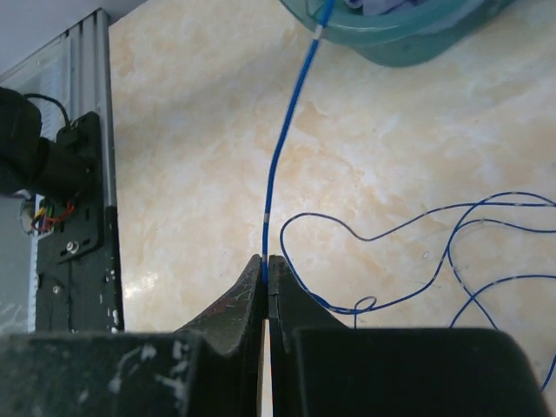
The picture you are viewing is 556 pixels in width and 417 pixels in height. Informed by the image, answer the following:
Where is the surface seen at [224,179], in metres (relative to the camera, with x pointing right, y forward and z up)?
(-0.054, 0.383, 0.030)

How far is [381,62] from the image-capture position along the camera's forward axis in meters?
0.342

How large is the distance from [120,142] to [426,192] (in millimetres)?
368

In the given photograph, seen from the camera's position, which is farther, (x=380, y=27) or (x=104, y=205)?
(x=104, y=205)

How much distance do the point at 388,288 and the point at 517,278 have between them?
86 mm

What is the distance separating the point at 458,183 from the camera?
287 millimetres

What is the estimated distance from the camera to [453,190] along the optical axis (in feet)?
0.943

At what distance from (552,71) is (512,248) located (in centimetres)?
14.4

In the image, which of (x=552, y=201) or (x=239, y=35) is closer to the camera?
(x=552, y=201)

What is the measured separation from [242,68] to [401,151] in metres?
0.212

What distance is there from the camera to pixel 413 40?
0.330 meters

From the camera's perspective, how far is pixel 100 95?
1.700ft

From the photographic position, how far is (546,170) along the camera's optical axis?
265mm

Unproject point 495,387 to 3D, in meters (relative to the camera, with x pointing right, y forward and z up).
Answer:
(0.018, 0.031, -0.015)

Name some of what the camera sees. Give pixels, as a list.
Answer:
- teal basin [398,39]
- cables [285,130]

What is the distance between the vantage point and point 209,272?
1.163 feet

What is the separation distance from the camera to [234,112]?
40.7cm

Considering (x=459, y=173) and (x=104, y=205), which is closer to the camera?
(x=459, y=173)
